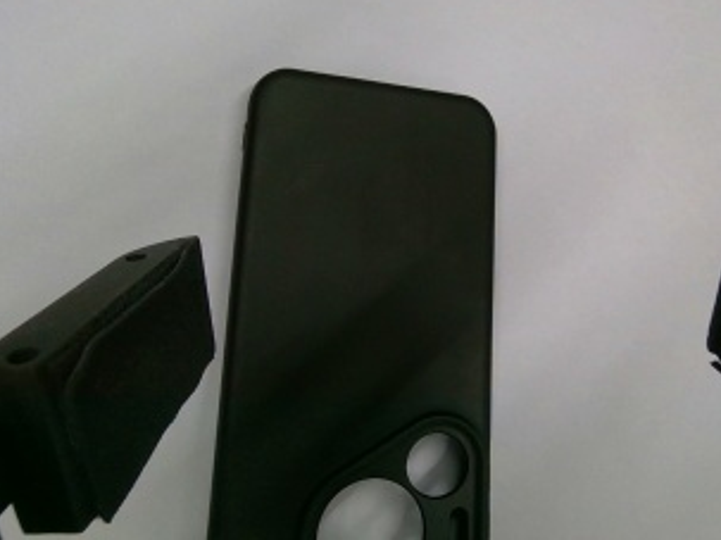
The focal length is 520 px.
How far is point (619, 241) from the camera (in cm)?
18.7
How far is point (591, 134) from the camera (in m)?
0.191
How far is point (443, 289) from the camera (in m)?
0.158
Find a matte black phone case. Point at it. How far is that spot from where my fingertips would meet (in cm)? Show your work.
Where the fingertips would meet: at (474, 264), depth ~ 11.2 cm
Matte black phone case: at (360, 353), depth ~ 14.9 cm
Forward = object depth - fingertip depth = 14.9 - 11.2 = 3.7 cm
Right of the fingertips ~ -2.9 cm
Down from the fingertips ~ 2.6 cm
Total distance = sqrt(forward**2 + right**2 + down**2) = sqrt(3.7**2 + (-2.9)**2 + 2.6**2) = 5.4 cm
